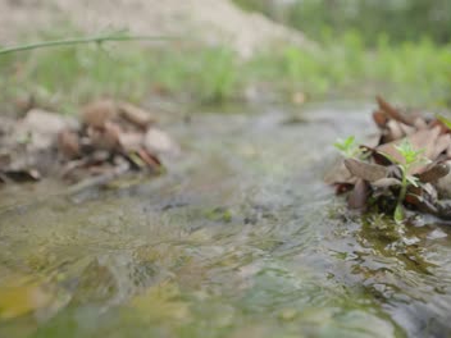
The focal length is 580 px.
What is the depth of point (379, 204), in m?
0.719
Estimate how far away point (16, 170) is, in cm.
95.4
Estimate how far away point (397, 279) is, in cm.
56.4
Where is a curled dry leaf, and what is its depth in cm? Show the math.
Location: (365, 169)
Opposite edges: (344, 163), (387, 176)
Size in the image = sqrt((387 - 344)^2 + (176 - 163)^2) = 45 px
Physical size: about 5.4 cm
Depth = focal length * physical size / size in the image = 580 * 5.4 / 45 = 69.6 cm
